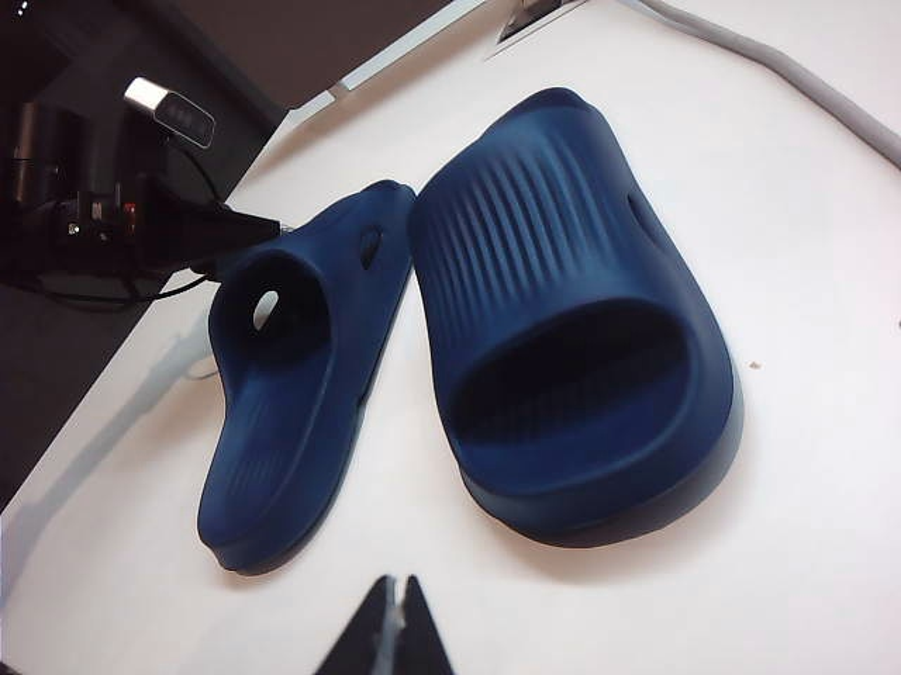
Please estimate the fingertips' distance from the slipper at (299, 371). Report lengths in mm. A rough figure will do. Leave out the unit.

294

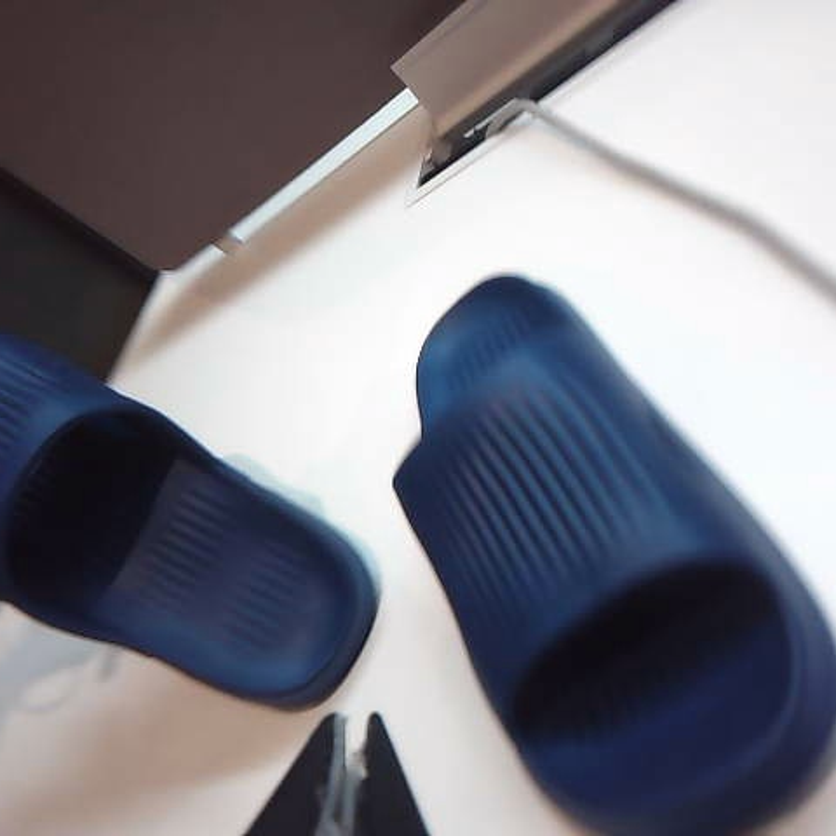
Please estimate the fingertips' distance from the slipper at (652, 652). Report lengths in mm. A rough figure will do. Leave out the unit.

172

